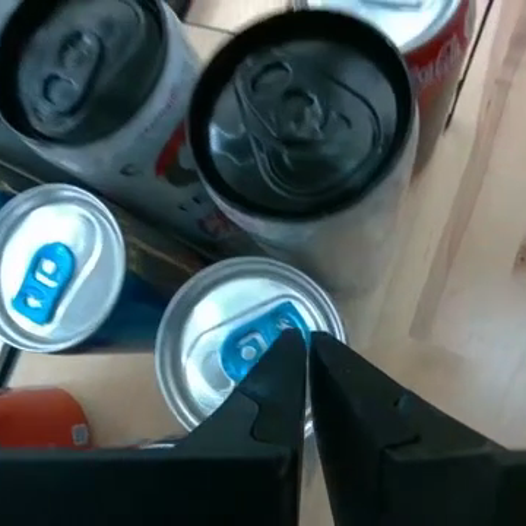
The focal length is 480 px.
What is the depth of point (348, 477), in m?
0.07
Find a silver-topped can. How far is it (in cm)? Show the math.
Position in the image: (78, 272)
Edge pixels: (37, 351), (115, 208)
Apparent size = sqrt((115 - 37)^2 + (351 - 208)^2) = 163 px
Actual size: about 4.8 cm
Depth = focal length * actual size / apparent size = 480 * 4.8 / 163 = 14.1 cm
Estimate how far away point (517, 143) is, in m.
0.29
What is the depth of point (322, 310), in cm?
12.3
